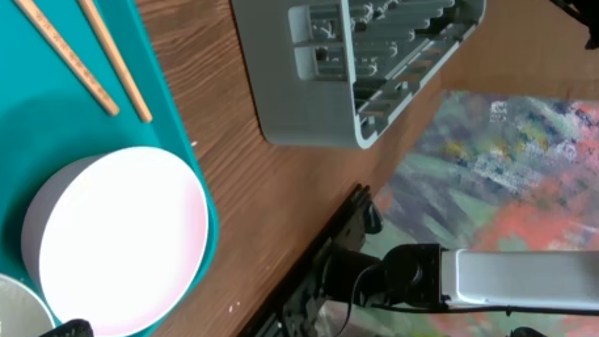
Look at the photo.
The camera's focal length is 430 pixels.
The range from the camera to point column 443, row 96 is 37 in.
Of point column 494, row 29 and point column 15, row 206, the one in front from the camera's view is point column 15, row 206.
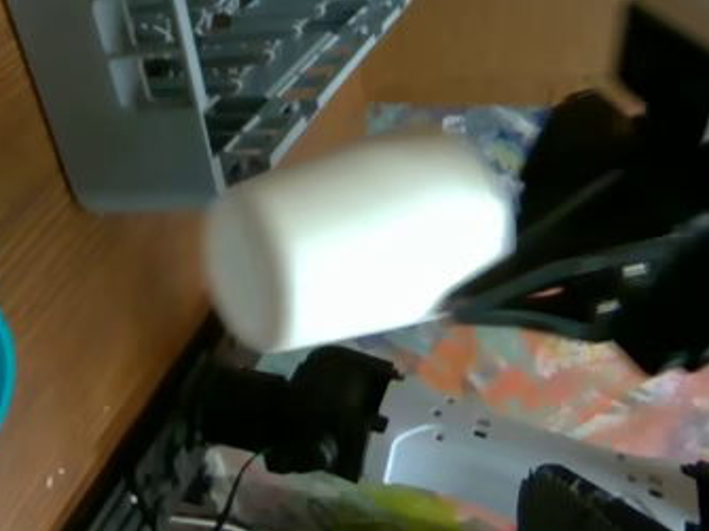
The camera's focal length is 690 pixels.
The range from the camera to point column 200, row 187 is 15 in.
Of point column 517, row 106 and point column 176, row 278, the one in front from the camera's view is point column 176, row 278.
